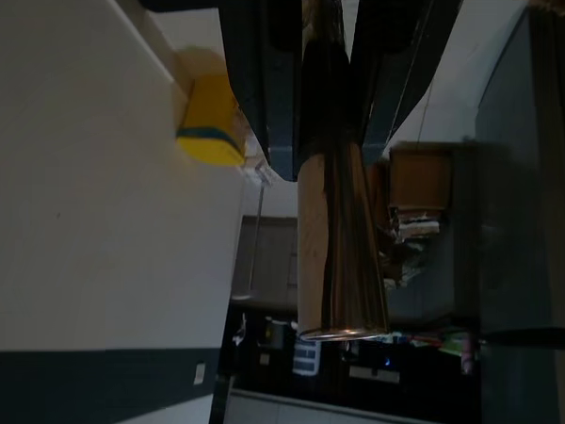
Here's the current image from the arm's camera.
closer one (the surface at 481,83, the surface at 404,89): The surface at 404,89.
the surface at 550,41 or the surface at 326,156 in front: The surface at 326,156.
the surface at 385,100 range from camera: 0.074 metres.
depth reading for the surface at 104,261: 0.900 metres.
distance from camera to the surface at 108,169: 0.909 metres.
the surface at 104,261 to the surface at 481,83 dist: 1.131 metres.
